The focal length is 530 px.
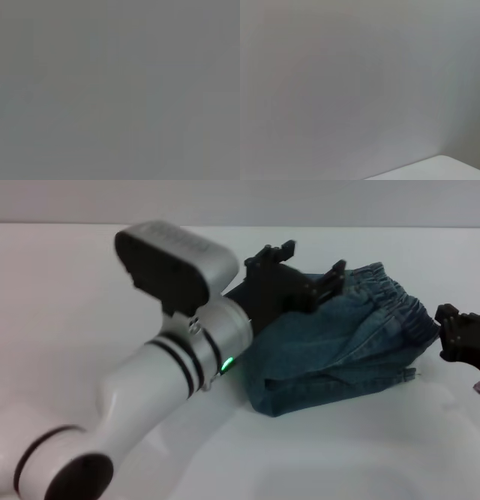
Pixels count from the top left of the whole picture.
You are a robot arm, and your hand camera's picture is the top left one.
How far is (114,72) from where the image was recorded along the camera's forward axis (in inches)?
17.25

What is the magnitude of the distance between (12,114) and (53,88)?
45 mm

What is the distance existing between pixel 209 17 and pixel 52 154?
176 mm

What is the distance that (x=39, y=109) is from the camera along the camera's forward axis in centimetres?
45.5

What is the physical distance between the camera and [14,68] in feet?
1.464

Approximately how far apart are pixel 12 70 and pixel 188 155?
165 millimetres

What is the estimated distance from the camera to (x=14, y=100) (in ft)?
1.490

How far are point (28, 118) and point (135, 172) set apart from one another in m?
0.104

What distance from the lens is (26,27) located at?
43.6cm

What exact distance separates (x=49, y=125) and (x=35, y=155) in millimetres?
32

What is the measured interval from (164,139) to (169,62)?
67 millimetres

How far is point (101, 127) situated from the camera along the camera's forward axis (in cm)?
45.4

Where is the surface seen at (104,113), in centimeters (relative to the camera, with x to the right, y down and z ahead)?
(-1.3, 2.0, 44.9)

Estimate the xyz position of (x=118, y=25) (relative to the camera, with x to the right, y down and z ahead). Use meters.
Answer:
(-0.001, -0.051, 0.427)

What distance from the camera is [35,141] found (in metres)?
0.463

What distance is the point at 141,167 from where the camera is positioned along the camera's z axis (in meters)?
0.459

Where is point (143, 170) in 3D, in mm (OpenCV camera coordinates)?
(20, 70, 460)

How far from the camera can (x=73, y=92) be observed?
1.468ft
